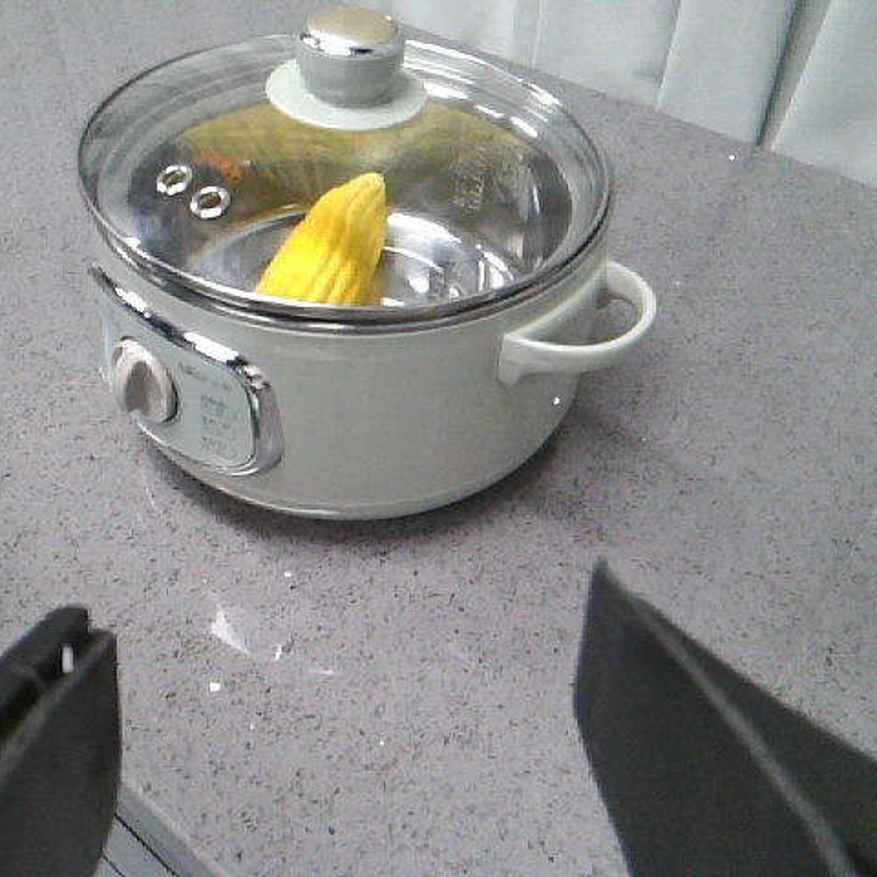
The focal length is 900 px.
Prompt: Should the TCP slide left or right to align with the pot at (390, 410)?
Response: Right

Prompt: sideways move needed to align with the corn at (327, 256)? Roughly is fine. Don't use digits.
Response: Left: four millimetres

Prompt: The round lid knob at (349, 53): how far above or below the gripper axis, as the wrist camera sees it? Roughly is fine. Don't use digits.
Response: Up: eighty millimetres

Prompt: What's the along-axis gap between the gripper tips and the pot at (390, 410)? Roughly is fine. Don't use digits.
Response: Two hundred forty-one millimetres

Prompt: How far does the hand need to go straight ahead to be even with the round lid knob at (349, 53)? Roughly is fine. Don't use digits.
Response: Two hundred ninety-one millimetres

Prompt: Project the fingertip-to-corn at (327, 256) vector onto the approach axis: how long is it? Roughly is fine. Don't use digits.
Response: Three hundred thirty-eight millimetres

